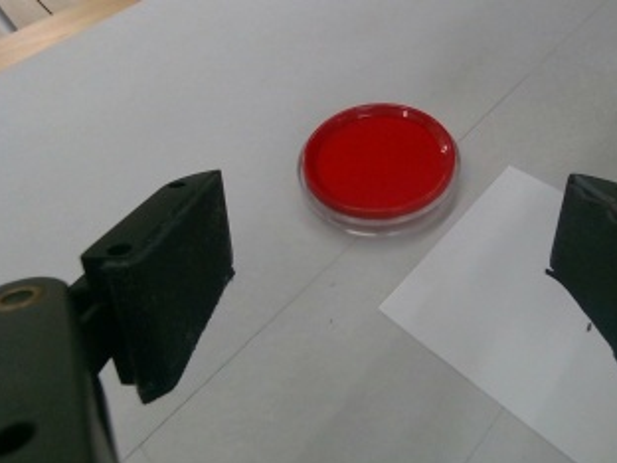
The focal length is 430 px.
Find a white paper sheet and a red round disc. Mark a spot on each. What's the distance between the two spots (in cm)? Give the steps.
White paper sheet: at (479, 303), depth ~ 18.0 cm
Red round disc: at (380, 153), depth ~ 21.7 cm
Difference across the image ~ 8.1 cm
Depth difference = 21.7 - 18.0 = 3.7 cm
Total distance = sqrt(difference across the image**2 + depth difference**2) = sqrt(8.1**2 + 3.7**2) = 8.9 cm
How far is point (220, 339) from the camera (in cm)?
17.9
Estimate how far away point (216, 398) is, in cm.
16.5
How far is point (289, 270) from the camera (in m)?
0.20
